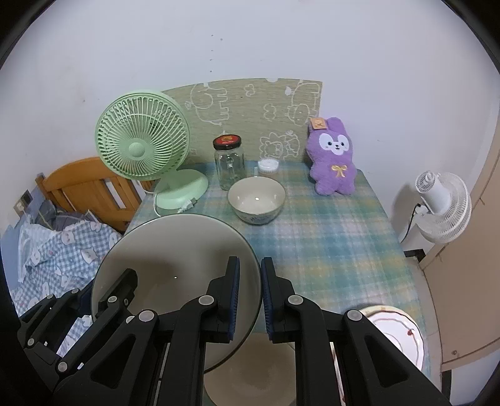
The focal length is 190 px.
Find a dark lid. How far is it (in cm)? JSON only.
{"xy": [227, 142], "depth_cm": 44.2}
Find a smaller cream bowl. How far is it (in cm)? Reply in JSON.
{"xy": [256, 199], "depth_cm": 45.1}
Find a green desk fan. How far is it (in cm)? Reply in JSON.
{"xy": [143, 150], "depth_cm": 32.1}
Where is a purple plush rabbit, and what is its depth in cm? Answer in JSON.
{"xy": [332, 156], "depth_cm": 45.0}
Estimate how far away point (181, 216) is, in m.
0.152
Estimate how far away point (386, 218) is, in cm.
41.8
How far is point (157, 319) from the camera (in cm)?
6.5
